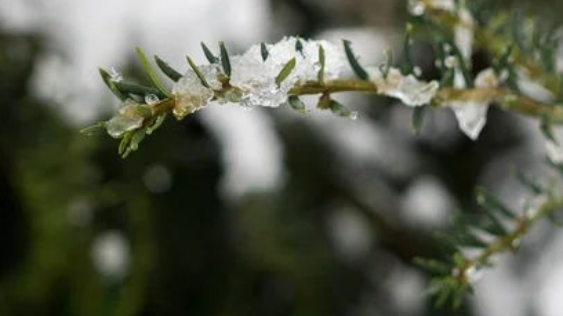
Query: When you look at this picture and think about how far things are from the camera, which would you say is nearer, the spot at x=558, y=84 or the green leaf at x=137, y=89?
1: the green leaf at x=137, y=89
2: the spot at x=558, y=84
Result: 1
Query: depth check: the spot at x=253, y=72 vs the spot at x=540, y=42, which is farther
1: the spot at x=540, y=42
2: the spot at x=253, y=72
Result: 1
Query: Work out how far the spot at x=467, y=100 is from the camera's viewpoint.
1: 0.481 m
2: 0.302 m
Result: 1
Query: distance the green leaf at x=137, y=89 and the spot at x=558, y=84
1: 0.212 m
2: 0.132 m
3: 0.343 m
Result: 1
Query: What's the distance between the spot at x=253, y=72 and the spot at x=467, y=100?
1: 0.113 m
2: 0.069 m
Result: 1
